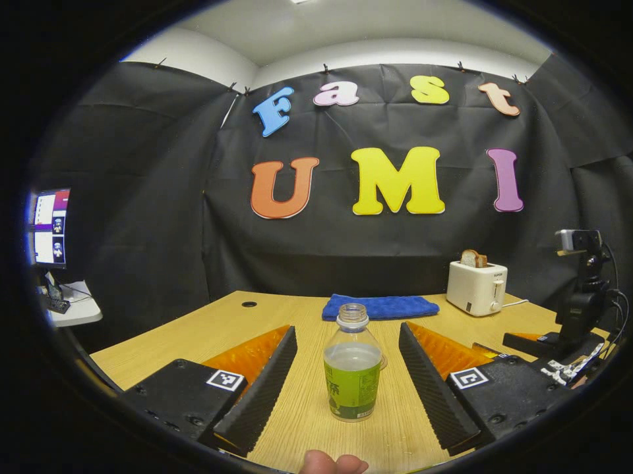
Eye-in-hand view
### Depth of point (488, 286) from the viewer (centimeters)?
Roughly 39.9 cm.

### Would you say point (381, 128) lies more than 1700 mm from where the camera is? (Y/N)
N

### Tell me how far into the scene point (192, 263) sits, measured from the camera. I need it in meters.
Estimated at 0.789 m.

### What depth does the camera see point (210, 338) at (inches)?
Around 15.7 in.

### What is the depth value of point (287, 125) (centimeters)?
The depth is 87.4 cm.

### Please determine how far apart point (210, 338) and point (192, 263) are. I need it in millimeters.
It's about 499 mm.

